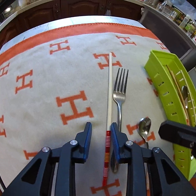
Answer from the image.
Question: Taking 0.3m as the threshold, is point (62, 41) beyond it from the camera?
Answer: no

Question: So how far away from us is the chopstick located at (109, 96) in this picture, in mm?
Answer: The depth is 146mm.

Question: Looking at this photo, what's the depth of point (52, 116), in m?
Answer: I'd estimate 0.125m.

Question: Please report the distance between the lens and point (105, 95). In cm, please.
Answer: That's 14.6cm.

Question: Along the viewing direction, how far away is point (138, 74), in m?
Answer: Around 0.172m.

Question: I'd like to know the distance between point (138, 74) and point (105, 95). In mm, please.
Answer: Estimated: 87mm.

